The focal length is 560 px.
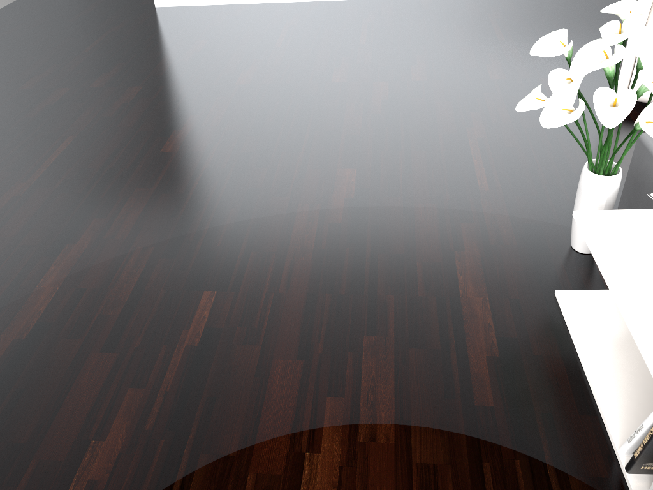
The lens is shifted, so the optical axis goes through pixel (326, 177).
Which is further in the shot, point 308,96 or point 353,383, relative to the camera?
point 308,96

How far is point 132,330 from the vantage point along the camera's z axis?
5.51 feet

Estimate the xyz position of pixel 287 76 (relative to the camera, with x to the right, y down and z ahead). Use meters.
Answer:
(-0.22, -0.56, 3.15)

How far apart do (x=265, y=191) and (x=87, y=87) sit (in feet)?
5.26

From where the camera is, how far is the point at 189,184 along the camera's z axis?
7.59ft

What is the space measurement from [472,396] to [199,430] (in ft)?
2.26

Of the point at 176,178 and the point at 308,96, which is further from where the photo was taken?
the point at 308,96

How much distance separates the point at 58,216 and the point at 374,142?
4.35 feet

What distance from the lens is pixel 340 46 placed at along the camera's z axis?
348 cm

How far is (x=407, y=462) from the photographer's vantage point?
1.29m

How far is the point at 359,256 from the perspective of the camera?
1.88 m

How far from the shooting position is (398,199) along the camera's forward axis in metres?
2.13

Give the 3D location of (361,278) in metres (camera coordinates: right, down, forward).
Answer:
(0.11, 0.32, 1.79)

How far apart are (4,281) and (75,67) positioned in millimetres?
1945

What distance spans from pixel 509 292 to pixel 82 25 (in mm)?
3742

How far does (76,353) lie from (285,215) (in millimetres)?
827

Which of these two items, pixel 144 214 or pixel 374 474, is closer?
pixel 374 474

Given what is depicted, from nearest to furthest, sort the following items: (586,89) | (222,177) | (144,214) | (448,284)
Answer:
(448,284) → (144,214) → (222,177) → (586,89)

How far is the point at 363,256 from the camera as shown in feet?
6.17

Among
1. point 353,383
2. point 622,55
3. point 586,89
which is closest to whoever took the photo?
point 622,55

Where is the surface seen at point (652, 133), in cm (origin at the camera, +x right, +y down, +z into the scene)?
(78, -11, 135)

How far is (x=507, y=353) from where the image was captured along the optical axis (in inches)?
59.9

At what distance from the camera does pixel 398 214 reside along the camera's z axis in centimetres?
205
